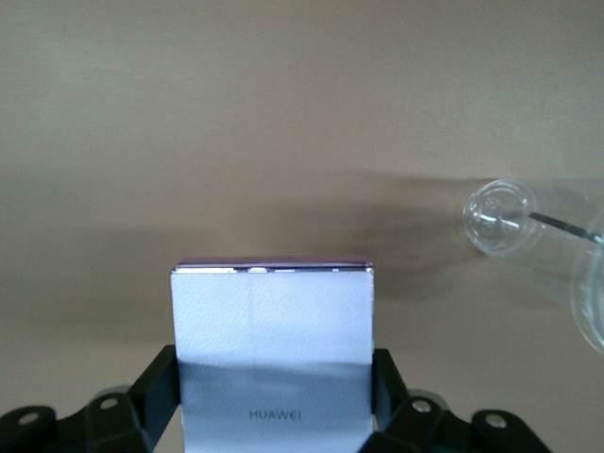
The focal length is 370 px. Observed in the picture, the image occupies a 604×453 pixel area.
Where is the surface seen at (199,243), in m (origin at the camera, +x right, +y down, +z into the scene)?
(-0.080, 0.012, 0.281)

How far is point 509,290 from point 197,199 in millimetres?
275

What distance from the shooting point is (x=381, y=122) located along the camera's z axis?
0.908 feet

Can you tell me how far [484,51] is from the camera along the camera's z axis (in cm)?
27.4

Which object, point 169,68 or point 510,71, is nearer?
point 169,68

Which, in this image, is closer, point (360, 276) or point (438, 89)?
point (360, 276)

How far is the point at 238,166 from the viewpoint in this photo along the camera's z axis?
0.272 meters

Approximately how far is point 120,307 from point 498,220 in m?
0.315

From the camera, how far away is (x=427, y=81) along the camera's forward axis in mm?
274

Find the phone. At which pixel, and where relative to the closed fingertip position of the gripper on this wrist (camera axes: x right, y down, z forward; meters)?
(275,312), offset (0.000, -0.028, -0.027)

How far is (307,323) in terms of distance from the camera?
0.136m

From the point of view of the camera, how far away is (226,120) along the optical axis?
0.867 feet

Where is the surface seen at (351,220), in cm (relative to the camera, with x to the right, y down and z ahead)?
(3.7, -0.6, 29.0)

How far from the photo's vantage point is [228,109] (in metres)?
0.263

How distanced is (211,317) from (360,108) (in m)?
0.199

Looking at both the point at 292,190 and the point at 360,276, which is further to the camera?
the point at 292,190

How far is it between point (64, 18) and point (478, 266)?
0.359 metres

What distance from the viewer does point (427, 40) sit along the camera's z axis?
268 mm
